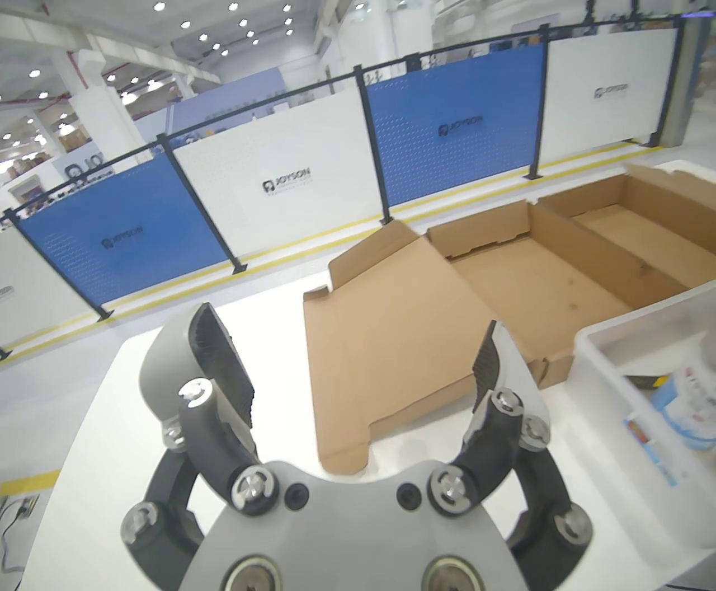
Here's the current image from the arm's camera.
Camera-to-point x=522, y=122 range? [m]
2.15
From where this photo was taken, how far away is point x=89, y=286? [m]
2.40
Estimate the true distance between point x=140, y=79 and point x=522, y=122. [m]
4.05
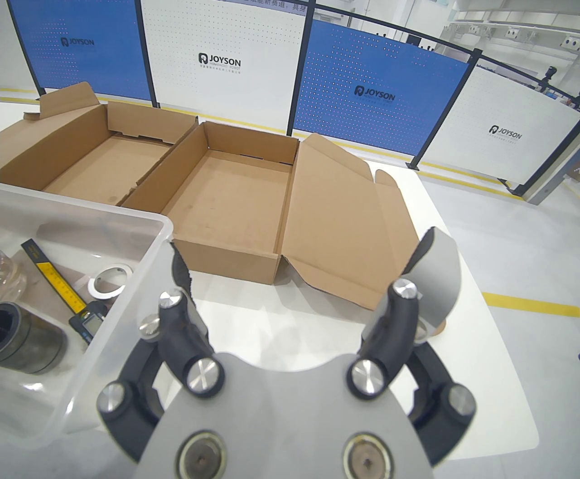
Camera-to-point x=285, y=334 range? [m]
0.26
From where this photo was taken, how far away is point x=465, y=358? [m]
0.27
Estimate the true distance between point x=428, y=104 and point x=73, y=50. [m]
3.55
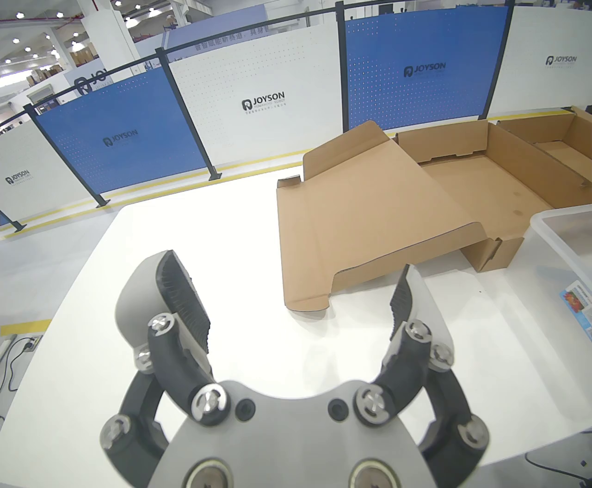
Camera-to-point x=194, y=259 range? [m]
0.42
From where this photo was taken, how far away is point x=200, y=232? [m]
0.47
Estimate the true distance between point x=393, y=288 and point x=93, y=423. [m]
0.43
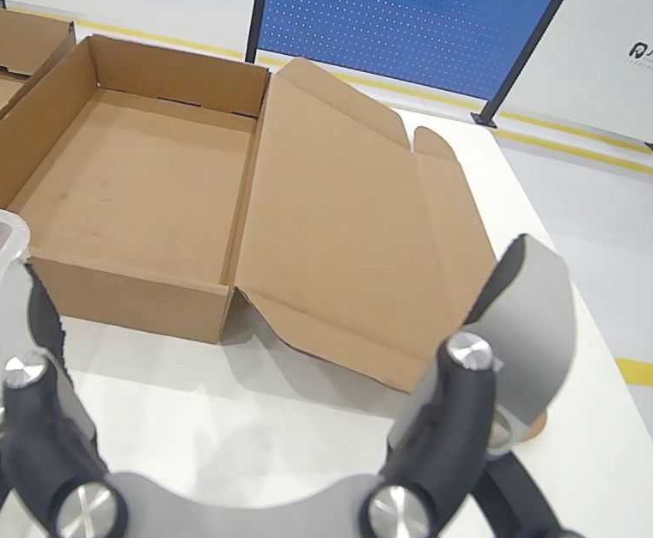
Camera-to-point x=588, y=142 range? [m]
2.71
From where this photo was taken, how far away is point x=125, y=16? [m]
2.03
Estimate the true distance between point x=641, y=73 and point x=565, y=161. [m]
0.63
